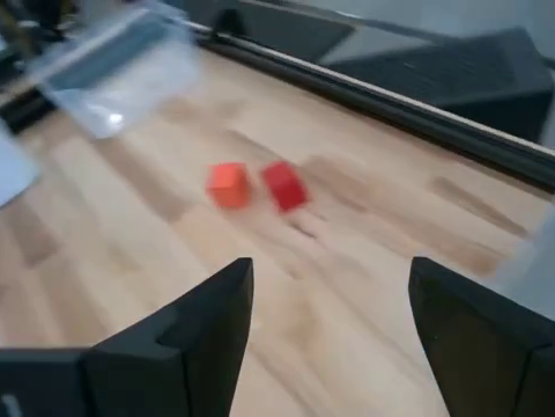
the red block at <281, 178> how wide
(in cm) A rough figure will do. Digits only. 3
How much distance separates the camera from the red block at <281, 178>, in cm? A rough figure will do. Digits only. 35
